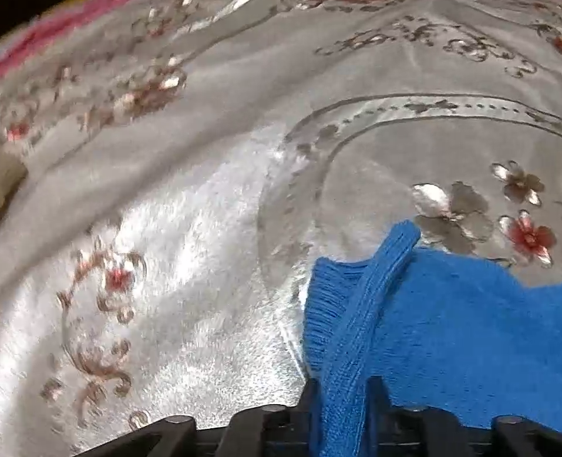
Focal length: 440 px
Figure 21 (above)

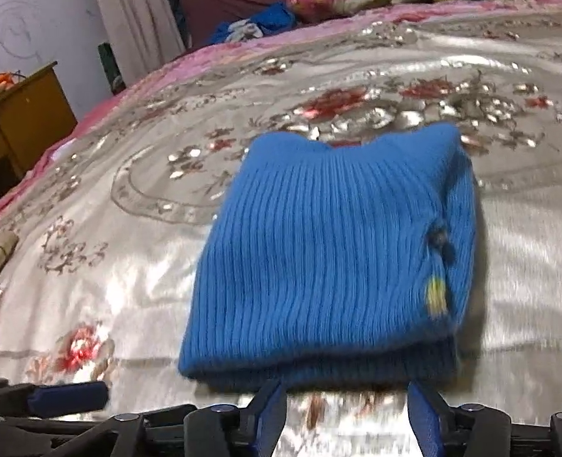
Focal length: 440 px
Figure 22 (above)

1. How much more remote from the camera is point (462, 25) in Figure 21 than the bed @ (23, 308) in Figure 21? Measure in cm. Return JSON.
{"estimate_cm": 18.4}
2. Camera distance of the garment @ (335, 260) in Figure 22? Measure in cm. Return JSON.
{"estimate_cm": 23.7}
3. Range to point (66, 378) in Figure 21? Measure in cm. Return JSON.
{"estimate_cm": 18.5}
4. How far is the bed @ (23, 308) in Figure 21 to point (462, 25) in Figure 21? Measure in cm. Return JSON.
{"estimate_cm": 45.5}
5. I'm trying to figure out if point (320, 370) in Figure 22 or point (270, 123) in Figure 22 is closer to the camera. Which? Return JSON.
{"estimate": "point (320, 370) in Figure 22"}
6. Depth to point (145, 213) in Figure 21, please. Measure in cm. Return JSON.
{"estimate_cm": 24.3}
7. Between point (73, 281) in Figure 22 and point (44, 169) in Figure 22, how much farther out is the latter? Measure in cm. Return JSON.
{"estimate_cm": 53.2}
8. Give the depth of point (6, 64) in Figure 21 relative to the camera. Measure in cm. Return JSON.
{"estimate_cm": 44.2}
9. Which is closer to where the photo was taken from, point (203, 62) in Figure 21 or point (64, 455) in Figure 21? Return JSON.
{"estimate": "point (64, 455) in Figure 21"}
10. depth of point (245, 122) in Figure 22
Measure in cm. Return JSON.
{"estimate_cm": 62.5}
